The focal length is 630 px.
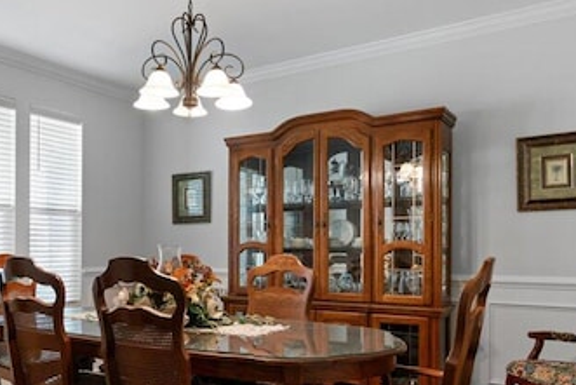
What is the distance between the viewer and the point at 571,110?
13.8 feet

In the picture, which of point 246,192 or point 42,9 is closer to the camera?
point 42,9

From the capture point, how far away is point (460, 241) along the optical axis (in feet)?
14.7

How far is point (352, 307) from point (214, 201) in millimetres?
1733

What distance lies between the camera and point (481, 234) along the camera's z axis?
441 cm

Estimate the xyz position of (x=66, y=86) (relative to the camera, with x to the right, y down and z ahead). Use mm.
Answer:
(-1838, -886, 5092)

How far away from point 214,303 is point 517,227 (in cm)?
229

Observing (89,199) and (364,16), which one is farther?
(89,199)

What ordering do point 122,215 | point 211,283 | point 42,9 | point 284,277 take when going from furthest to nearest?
point 122,215
point 284,277
point 42,9
point 211,283

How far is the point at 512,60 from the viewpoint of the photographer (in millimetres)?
4411

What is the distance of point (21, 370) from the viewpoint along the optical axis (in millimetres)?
2635

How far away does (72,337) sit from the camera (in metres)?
2.52

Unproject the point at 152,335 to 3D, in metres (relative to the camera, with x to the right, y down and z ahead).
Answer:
(-0.48, 0.51, 2.15)

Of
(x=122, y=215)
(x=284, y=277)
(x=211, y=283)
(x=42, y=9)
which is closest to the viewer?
(x=211, y=283)

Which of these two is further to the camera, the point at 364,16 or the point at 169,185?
the point at 169,185

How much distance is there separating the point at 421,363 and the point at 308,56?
8.00 feet

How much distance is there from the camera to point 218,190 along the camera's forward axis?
5452 millimetres

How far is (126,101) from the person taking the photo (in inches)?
225

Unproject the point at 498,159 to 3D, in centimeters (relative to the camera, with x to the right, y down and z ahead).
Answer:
(133, -20, 440)

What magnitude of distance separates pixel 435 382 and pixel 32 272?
2.50m

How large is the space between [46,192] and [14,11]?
5.08 feet

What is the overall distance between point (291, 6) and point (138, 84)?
2098mm

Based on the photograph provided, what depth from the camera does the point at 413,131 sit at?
4.22 metres
